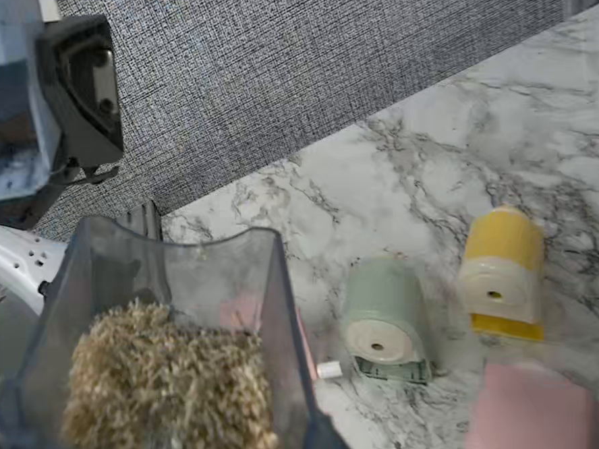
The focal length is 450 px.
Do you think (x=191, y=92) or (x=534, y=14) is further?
(x=534, y=14)

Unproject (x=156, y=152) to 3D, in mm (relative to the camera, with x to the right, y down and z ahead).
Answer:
(-243, -115, 736)

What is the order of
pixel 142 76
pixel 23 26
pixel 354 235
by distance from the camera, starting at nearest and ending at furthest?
pixel 23 26 < pixel 354 235 < pixel 142 76

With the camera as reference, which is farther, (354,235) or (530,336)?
(354,235)

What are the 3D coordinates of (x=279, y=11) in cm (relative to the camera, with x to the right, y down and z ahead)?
(-3.3, -30.6, 69.3)

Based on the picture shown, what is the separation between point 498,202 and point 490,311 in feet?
0.58

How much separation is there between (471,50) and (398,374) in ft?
1.90

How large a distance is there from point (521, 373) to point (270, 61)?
0.53 m

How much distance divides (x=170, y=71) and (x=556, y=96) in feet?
1.66

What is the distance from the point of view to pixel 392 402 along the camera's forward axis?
434mm

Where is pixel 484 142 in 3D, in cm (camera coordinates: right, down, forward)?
(21.1, -9.8, 63.9)

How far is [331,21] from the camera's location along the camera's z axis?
2.399 ft

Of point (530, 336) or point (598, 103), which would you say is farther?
point (598, 103)

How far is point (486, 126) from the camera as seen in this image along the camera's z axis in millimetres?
661

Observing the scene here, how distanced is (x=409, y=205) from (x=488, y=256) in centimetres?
19.9

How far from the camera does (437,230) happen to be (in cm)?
55.5

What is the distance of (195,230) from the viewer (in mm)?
678

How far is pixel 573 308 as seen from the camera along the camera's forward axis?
0.46 meters

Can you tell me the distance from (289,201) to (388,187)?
0.416 feet

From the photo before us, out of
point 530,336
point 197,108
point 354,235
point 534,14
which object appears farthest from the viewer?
point 534,14

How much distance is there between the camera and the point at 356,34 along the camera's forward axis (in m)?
0.75

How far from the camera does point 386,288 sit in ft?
1.32

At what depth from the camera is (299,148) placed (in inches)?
32.33
